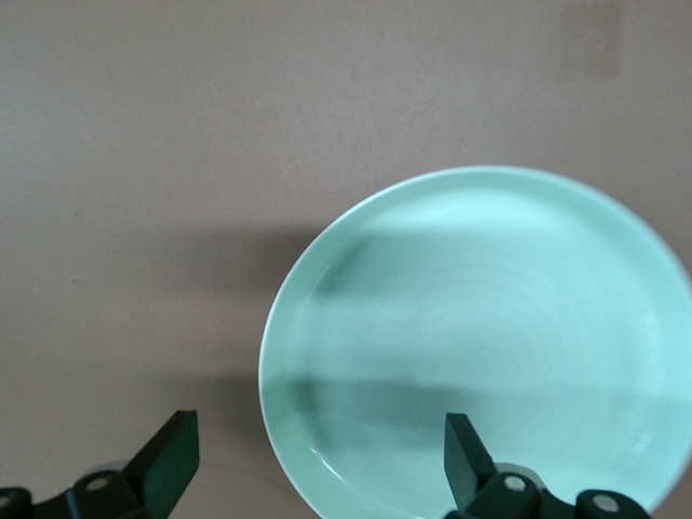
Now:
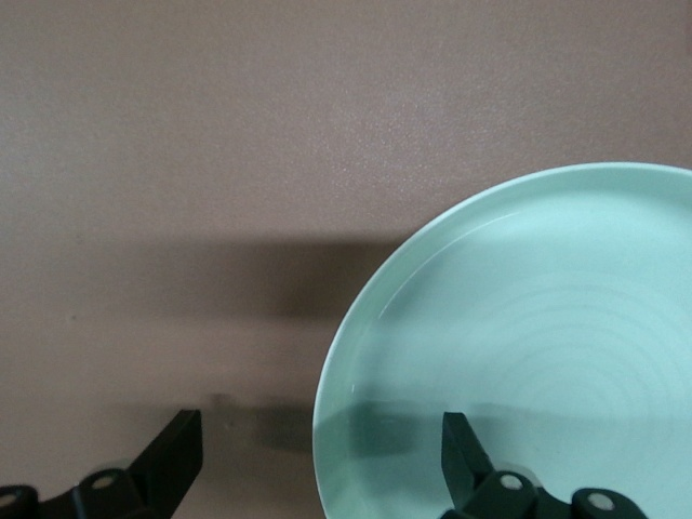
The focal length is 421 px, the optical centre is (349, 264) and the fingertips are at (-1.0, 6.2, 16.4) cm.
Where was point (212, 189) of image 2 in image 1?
[184, 180]
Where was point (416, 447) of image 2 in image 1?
[348, 404]
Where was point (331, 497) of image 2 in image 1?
[280, 442]
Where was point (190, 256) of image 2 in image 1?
[167, 234]
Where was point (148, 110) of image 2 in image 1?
[133, 114]
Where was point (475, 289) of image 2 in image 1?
[388, 267]
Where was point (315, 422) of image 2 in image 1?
[260, 381]
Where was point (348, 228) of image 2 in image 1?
[292, 214]
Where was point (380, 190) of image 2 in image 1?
[318, 183]
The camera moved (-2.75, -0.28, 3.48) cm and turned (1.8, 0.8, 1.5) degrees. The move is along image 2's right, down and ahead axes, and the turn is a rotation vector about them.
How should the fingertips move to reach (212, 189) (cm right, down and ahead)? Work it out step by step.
Same point in image 1: (184, 180)
Lens distortion: small
With the camera's turn undone = (184, 180) rotated by (-1.8, -0.8, -1.5) degrees = (176, 198)
Parallax in x = 176 - 212 = -36 px
Pixels from centre = 176 - 349 = -173 px
Depth = (focal length * move right - pixels from centre * move ahead) / parallax = (421 * (-2.75) - (-173) * 3.48) / (-36) = (-1157.75 - (-602.04)) / (-36) = -555.71 / (-36) = 15.4 cm
Right of the camera = (x - centre x) * depth / focal length = (212 - 349) * 15.4 / 421 = -5.0 cm
Down from the camera = (y - centre y) * depth / focal length = (189 - 264) * 15.4 / 421 = -2.7 cm
Offset = (right, down, depth) - fingertips = (-5.0, -2.7, 15.4) - (-1.0, 6.2, 16.4) = (-4.0, -8.9, -1.0) cm
Is that point where the fingertips would close? no
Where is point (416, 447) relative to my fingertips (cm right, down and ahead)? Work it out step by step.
Same point in image 1: (348, 404)
Lens distortion: small
With the camera's turn undone = (348, 404) rotated by (-1.8, -0.8, -1.5) degrees = (346, 419)
Parallax in x = 346 - 416 = -70 px
Pixels from centre = 346 - 349 = -3 px
Depth = (focal length * move right - pixels from centre * move ahead) / parallax = (421 * (-2.75) - (-3) * 3.48) / (-70) = (-1157.75 - (-10.44)) / (-70) = -1147.31 / (-70) = 16.4 cm
Right of the camera = (x - centre x) * depth / focal length = (416 - 349) * 16.4 / 421 = 2.6 cm
Down from the camera = (y - centre y) * depth / focal length = (447 - 264) * 16.4 / 421 = 7.1 cm
Offset = (right, down, depth) - fingertips = (2.6, 7.1, 16.4) - (-1.0, 6.2, 16.4) = (3.6, 0.9, 0.0) cm
Is that point where the fingertips would close? maybe
